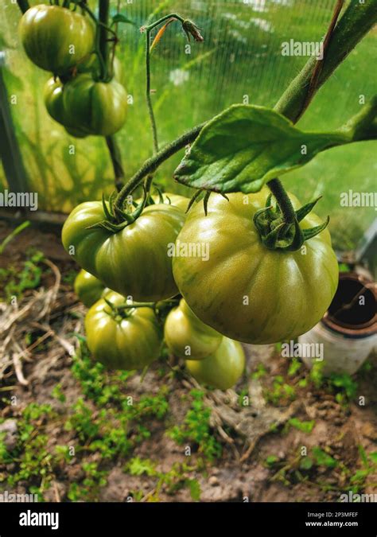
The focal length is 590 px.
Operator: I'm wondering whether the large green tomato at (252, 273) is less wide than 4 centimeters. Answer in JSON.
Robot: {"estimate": false}
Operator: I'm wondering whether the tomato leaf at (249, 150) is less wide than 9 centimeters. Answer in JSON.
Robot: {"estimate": true}
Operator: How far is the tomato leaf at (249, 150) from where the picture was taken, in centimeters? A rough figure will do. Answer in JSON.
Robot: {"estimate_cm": 28}
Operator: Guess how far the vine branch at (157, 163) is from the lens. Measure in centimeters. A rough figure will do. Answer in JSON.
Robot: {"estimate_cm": 37}
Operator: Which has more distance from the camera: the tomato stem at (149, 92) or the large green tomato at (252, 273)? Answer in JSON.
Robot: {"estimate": "tomato stem"}
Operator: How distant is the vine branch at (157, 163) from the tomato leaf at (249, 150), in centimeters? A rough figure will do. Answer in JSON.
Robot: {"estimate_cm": 10}
